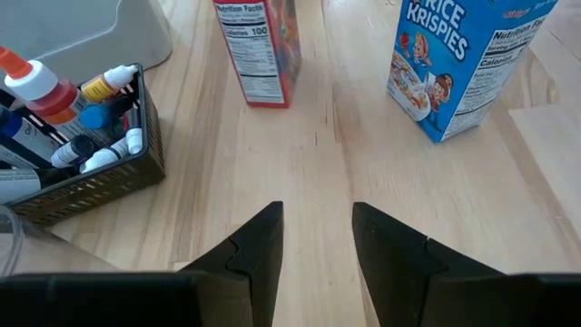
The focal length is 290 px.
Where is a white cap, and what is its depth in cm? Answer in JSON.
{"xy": [118, 76], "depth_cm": 25.2}
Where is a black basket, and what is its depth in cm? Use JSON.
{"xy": [100, 186], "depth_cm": 22.8}
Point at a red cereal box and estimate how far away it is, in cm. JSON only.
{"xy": [257, 21], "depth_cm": 20.2}
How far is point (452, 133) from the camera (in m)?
0.23
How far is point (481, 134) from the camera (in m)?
0.23
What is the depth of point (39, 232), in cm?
14.2
